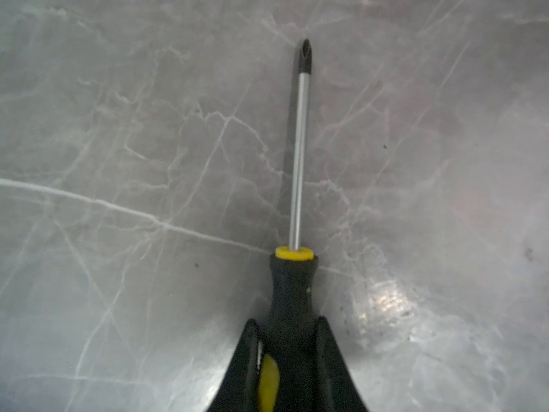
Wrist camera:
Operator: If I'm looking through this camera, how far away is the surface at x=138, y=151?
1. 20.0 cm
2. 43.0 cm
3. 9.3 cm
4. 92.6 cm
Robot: 3
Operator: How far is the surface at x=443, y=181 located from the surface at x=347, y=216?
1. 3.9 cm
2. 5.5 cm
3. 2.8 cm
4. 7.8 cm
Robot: 1
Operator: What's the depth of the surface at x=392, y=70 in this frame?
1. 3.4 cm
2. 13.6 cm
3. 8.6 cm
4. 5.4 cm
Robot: 3
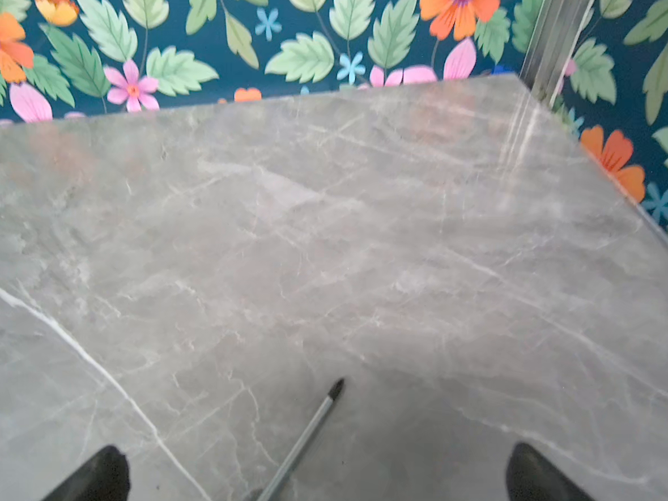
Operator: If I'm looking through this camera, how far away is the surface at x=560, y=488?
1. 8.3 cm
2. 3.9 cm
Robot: 1
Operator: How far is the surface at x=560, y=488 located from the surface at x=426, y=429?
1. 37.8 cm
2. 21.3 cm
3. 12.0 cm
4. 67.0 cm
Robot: 3
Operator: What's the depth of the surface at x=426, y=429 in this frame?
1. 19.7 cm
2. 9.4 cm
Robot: 1
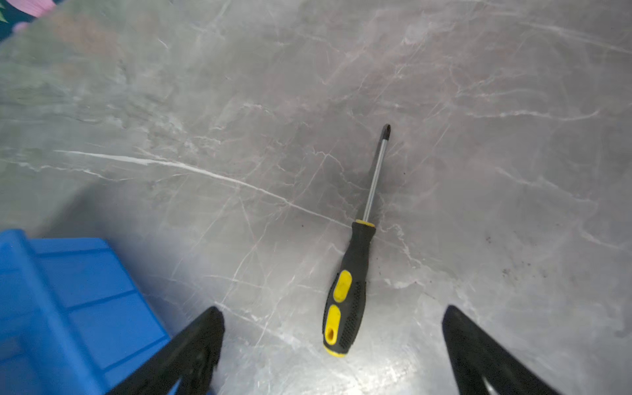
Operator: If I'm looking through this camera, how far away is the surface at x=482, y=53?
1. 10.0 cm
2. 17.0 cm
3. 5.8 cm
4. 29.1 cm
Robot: 2
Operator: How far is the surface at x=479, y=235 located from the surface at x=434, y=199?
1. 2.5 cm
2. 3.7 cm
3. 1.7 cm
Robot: 2
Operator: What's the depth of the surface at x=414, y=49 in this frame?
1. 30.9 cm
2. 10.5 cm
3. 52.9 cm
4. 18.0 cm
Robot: 4
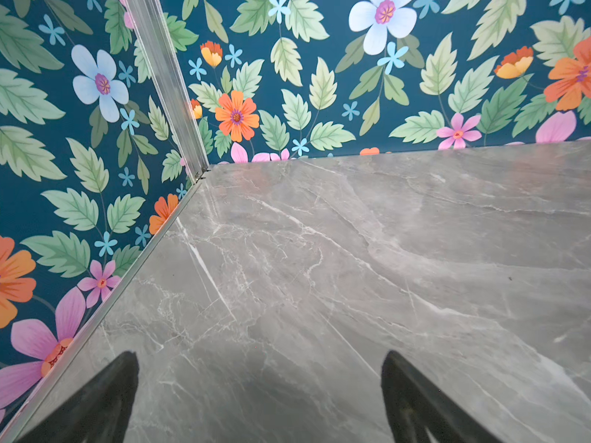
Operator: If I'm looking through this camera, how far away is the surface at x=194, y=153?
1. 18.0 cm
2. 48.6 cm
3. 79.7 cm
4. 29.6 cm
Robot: 2
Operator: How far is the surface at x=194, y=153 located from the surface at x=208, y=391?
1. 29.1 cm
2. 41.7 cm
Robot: 2
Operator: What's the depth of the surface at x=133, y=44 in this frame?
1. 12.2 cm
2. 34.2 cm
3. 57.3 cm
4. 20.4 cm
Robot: 2
